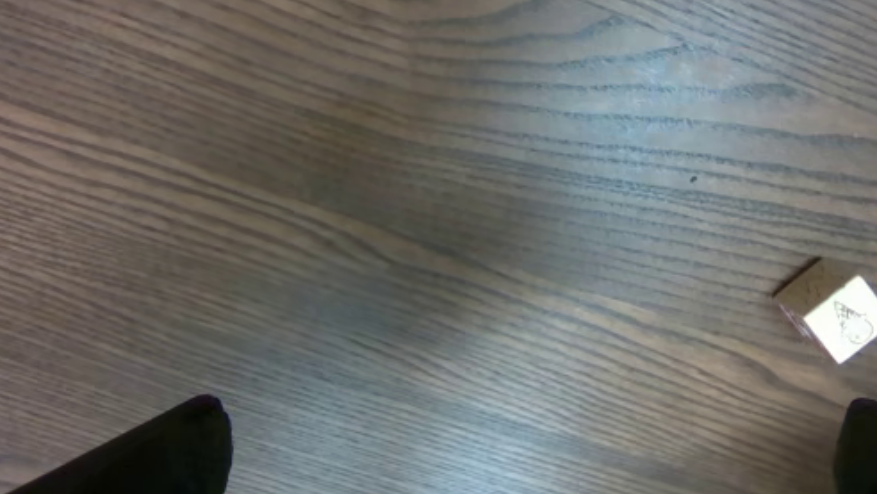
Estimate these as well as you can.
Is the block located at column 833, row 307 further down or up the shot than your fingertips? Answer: In the shot, the block located at column 833, row 307 appears further up.
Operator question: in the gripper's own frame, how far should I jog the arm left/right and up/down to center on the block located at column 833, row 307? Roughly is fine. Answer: Move 133 millimetres to the right and 68 millimetres down.
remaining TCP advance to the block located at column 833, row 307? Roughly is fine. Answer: Estimated 137 millimetres.
